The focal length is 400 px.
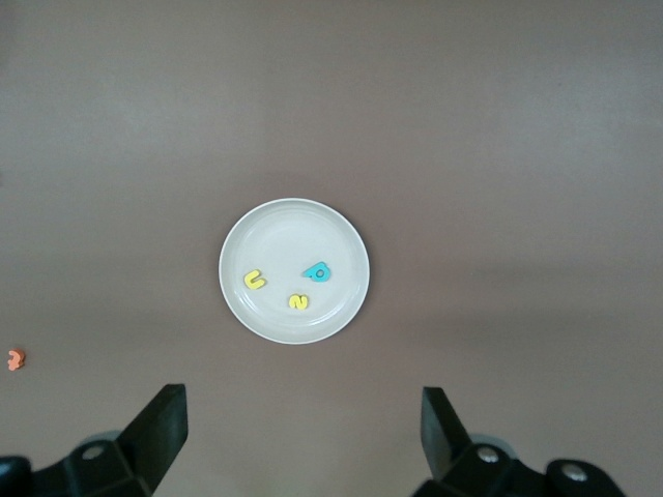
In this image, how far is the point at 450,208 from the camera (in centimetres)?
53.2

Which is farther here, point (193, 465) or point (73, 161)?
point (193, 465)

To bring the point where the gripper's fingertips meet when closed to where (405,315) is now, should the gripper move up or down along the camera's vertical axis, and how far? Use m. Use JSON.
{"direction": "down", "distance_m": 0.031}

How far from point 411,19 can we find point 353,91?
0.365 ft

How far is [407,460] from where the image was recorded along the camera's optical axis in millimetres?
602

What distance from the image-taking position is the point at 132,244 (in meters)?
0.550

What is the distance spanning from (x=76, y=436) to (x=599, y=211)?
0.824 metres

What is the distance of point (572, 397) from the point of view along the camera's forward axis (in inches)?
22.67

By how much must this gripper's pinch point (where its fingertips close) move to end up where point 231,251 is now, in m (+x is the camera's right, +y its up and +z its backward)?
(-0.125, 0.058, -0.368)

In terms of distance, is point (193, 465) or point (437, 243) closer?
point (437, 243)

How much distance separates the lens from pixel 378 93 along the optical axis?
1.665ft

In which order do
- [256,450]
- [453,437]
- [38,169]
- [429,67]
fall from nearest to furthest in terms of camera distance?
[453,437] < [429,67] < [38,169] < [256,450]

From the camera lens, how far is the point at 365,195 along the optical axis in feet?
1.744

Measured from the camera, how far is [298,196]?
21.00 inches

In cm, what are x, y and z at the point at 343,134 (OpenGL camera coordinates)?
(1.2, 15.0, -51.7)

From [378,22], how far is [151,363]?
1.837 feet

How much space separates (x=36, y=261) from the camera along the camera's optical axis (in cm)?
55.7

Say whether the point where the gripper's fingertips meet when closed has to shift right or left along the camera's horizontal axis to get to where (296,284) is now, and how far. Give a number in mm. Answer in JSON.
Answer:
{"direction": "left", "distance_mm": 40}

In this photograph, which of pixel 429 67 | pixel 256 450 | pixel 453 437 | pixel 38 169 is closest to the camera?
pixel 453 437

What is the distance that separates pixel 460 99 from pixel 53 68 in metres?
0.522

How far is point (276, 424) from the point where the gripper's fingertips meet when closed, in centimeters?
48.3

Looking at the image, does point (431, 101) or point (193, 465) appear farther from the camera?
point (193, 465)

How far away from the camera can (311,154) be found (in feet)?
1.716

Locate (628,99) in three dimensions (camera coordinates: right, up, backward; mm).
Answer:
(373, 190, -503)

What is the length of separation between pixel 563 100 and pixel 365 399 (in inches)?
19.01

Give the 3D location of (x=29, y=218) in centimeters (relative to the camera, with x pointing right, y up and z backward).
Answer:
(-41.9, 4.3, -54.6)

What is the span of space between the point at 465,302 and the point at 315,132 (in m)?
0.308
